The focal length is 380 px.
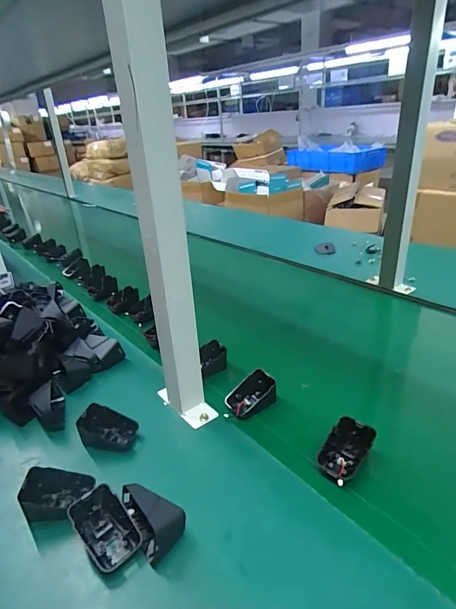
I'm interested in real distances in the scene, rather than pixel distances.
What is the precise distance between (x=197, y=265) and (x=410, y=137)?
24.80 inches

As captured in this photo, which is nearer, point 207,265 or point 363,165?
point 207,265

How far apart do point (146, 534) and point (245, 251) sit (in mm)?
893

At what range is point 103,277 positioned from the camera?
0.929 metres

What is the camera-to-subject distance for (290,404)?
0.563 meters

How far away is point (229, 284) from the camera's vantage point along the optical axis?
1000mm

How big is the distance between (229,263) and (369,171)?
189.3 cm

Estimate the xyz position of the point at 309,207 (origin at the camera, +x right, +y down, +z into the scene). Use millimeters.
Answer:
(495, -591, 2331)

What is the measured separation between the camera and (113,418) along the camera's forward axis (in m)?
0.507

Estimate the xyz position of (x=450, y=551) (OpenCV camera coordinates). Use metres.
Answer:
(0.211, 0.234, 0.364)

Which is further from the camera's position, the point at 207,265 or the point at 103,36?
the point at 207,265

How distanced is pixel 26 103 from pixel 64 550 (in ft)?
8.766

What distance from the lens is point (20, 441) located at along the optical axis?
20.00 inches

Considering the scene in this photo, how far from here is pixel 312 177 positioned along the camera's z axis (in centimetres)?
253.5

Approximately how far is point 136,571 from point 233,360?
1.208 ft

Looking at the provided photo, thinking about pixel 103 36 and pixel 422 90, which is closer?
pixel 422 90

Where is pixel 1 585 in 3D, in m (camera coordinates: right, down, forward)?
(-0.206, 0.255, 0.349)

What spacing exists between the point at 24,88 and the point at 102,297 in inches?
34.36

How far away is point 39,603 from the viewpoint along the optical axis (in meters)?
0.335

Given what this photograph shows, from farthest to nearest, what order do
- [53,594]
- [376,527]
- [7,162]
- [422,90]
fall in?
[7,162], [422,90], [376,527], [53,594]

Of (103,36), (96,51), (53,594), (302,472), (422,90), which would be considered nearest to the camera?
(53,594)

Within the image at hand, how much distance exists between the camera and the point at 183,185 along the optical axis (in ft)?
8.038

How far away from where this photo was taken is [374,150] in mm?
2531
